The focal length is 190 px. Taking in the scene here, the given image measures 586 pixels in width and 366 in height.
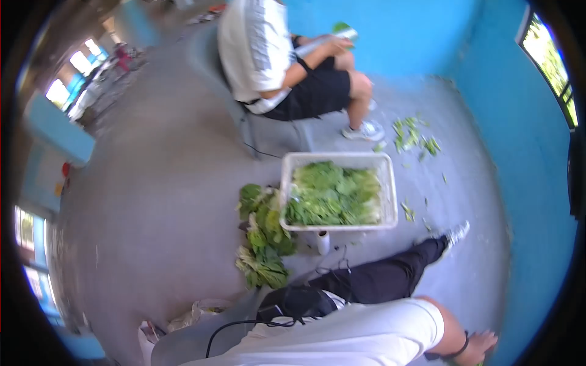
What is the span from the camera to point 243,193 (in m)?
1.14

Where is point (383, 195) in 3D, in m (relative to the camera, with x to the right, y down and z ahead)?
(0.469, 0.117, 0.926)

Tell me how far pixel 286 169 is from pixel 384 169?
494 mm

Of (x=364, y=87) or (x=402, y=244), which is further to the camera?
(x=402, y=244)

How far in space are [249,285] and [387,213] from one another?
84.4cm

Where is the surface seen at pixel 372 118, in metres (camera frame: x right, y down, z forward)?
(0.548, -0.391, 1.223)

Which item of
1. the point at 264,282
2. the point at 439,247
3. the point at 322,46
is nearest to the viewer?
the point at 322,46

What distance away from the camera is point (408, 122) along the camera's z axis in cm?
124.3

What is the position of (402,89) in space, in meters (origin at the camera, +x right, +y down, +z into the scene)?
(1.006, -0.799, 1.449)

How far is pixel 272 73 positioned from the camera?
0.53 meters

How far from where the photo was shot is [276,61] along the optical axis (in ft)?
1.73

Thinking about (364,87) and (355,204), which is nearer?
(364,87)

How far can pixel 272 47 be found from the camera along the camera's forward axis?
0.49 metres

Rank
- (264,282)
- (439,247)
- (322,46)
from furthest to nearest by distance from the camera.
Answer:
(264,282)
(439,247)
(322,46)

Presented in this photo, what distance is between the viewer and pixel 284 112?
78.9cm

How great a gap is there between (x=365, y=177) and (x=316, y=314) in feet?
2.46

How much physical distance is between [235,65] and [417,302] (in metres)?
0.77

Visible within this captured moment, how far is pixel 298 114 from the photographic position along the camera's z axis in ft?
2.67

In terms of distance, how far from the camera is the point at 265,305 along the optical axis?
37.0 centimetres

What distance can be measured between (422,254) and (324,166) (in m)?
0.64

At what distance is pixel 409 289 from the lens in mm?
509

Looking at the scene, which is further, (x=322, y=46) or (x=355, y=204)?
(x=355, y=204)

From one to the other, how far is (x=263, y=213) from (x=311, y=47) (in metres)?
0.81
